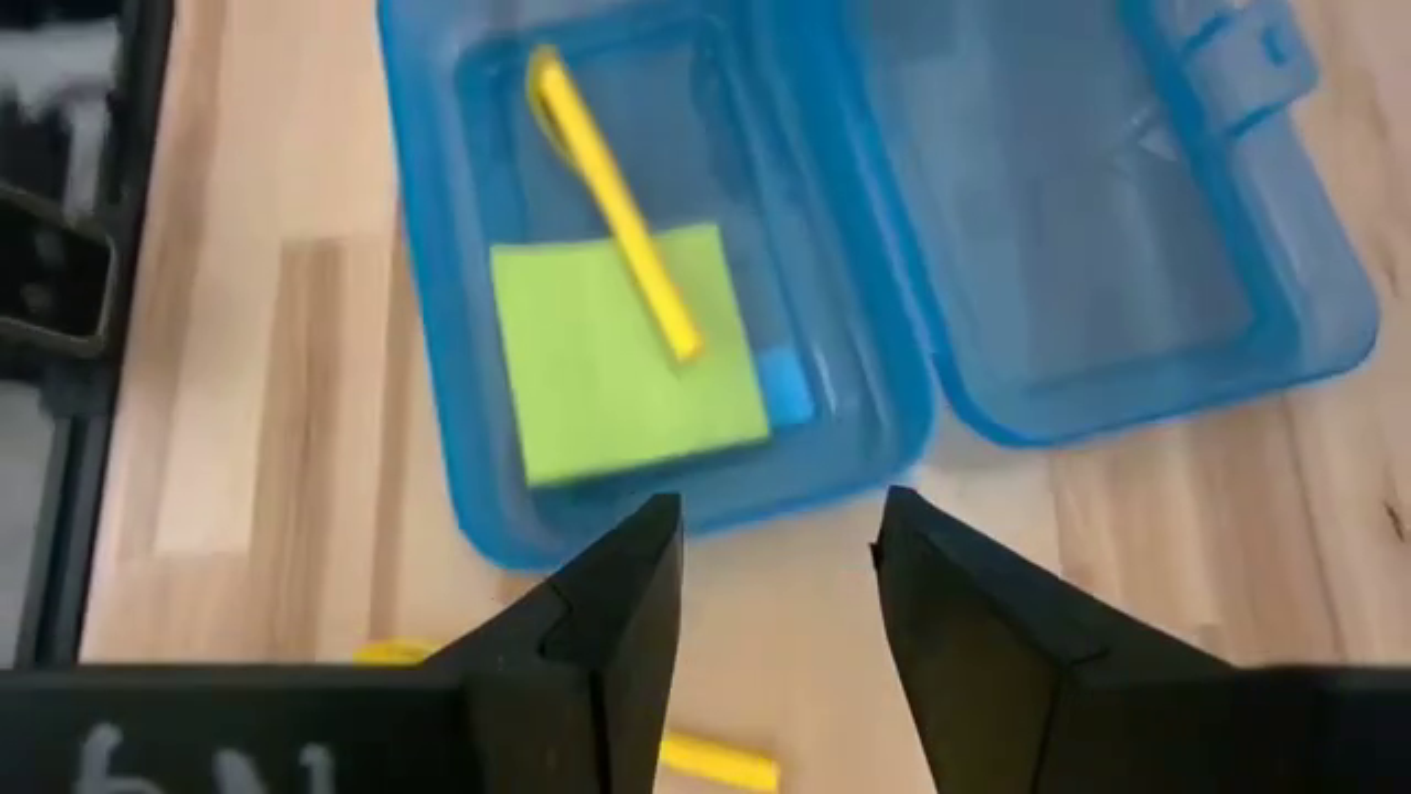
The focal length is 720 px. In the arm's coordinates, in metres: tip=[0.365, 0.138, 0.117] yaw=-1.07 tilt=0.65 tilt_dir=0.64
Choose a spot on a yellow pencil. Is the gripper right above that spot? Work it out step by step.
Yellow pencil: pixel (614, 204)
Spot straight below the gripper: (786, 568)
Error right in the image ≈ -0.053 m
Error up in the image ≈ 0.116 m
Image right, in the arm's axes = (cos(yaw), sin(yaw)) = (cos(-1.07), sin(-1.07)) = (0.480, -0.877)
Image up, in the arm's axes = (-sin(yaw), cos(yaw)) = (0.877, 0.480)
Move = error right × image right + error up × image up = -0.053 × (0.480, -0.877) + 0.116 × (0.877, 0.480) = (0.076, 0.102) m
New position = tip + move = (0.365, 0.138) + (0.076, 0.102) = (0.441, 0.240) m
Distance to move = √(0.076² + 0.102²) = 0.127 m
Lined up (within 0.02 m)? 0.127 ≥ 0.02, so no
